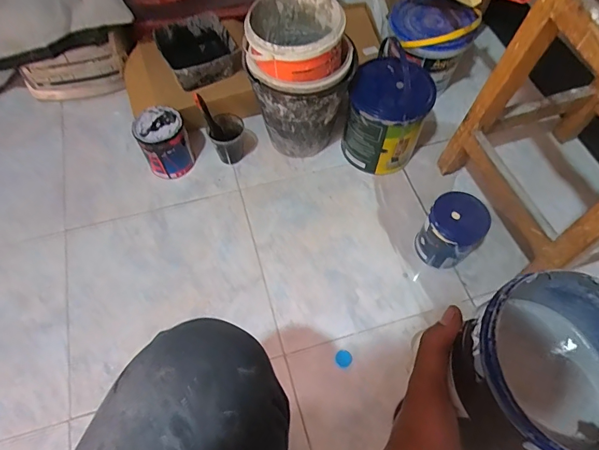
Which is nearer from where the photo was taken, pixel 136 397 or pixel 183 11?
pixel 136 397

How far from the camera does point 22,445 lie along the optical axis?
0.695m

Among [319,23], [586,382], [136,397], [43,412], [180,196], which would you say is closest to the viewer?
[586,382]

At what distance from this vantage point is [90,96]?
1011 millimetres

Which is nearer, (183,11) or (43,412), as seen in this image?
(43,412)

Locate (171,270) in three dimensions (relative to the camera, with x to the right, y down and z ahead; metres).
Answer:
(-0.254, 0.090, 0.825)

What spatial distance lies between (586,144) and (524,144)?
5.93 inches

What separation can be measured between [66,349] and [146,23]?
0.699 metres

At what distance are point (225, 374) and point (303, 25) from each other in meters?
0.749

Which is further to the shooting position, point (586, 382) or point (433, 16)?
point (433, 16)

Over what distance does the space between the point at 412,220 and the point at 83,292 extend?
2.283ft

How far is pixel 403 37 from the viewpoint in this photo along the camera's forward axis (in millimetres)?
965

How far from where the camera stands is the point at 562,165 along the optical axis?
1010 millimetres

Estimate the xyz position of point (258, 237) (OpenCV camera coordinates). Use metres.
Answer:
(-0.087, 0.026, 0.888)

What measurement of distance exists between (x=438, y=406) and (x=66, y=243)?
0.843 m

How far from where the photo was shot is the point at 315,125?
0.873 metres

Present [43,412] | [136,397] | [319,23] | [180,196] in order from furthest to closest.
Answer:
1. [180,196]
2. [319,23]
3. [43,412]
4. [136,397]

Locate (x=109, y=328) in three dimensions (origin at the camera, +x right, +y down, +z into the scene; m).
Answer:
(-0.345, 0.188, 0.754)

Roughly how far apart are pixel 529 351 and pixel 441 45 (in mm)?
824

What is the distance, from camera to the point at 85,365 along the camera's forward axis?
0.739 metres

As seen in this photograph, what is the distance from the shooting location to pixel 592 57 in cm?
56.0

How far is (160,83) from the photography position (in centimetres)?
89.8

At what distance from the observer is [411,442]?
11.04 inches
